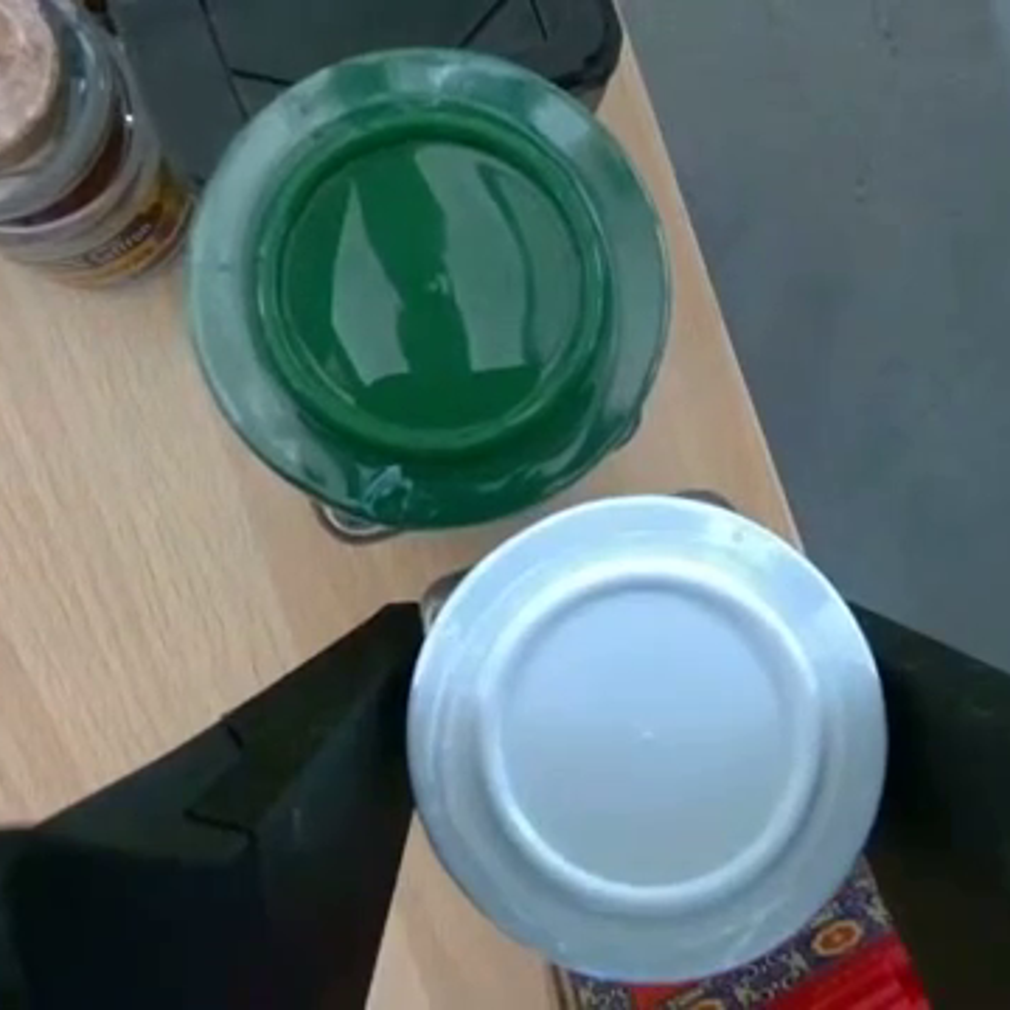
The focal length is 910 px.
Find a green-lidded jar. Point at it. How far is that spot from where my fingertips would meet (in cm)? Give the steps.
Where the fingertips would meet: pixel (627, 652), depth: about 10.9 cm
Green-lidded jar: pixel (436, 281), depth: about 8.2 cm
Ahead = object depth - fingertip depth = 8.2 - 10.9 = -2.7 cm
Right of the fingertips: about -2.0 cm
Down from the fingertips: about -3.8 cm
Total distance = sqrt(ahead^2 + right^2 + down^2) = sqrt((-2.7)^2 + (-2.0)^2 + (-3.8)^2) = 5.1 cm
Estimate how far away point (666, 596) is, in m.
0.086
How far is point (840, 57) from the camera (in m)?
1.147
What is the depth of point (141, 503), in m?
0.184
